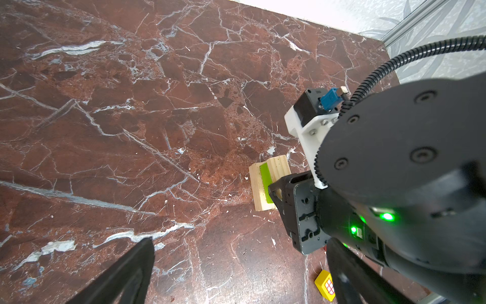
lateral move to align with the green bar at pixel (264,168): right 4.1 cm
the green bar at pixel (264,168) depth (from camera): 28.5 cm
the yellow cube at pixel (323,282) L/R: right
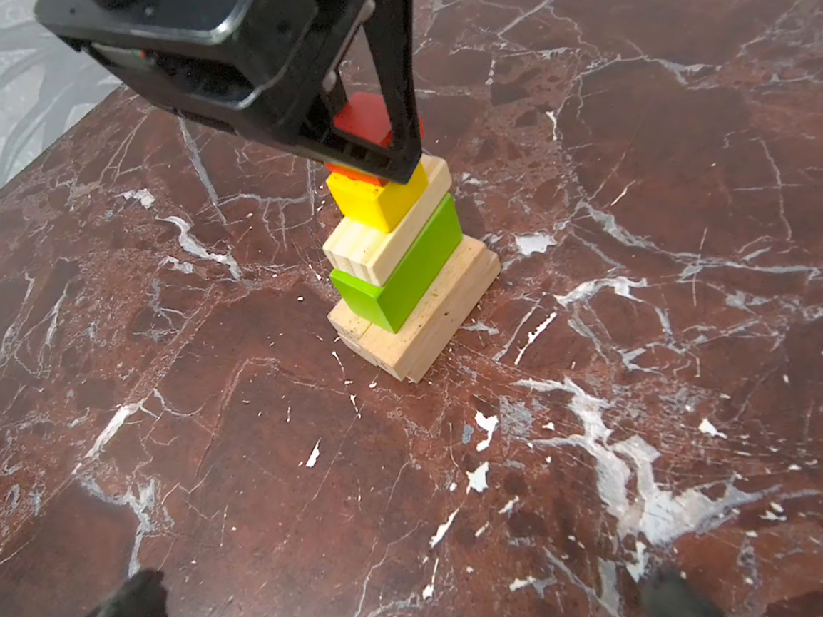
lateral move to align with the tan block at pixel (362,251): left 1.3 cm
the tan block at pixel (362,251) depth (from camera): 20.0 cm
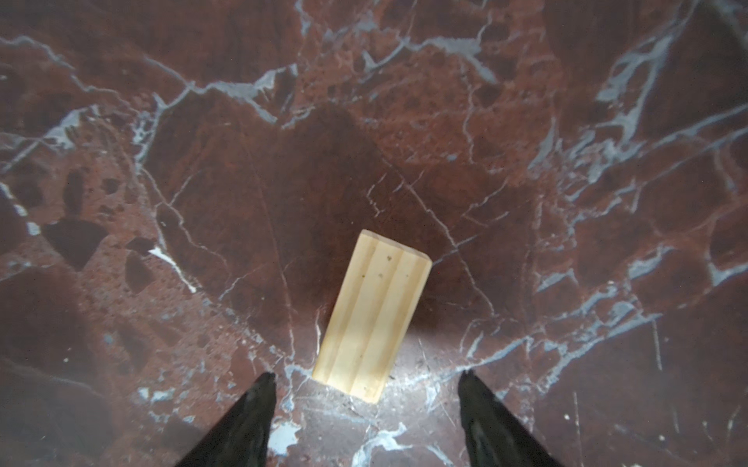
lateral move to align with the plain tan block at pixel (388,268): right 1.0 cm
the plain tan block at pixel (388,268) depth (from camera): 10.0 cm
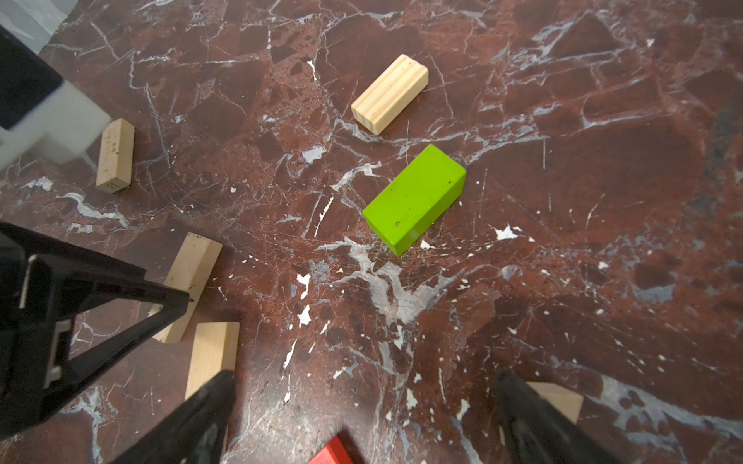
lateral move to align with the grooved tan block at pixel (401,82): right 3.4 cm
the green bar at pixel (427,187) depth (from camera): 15.8 cm
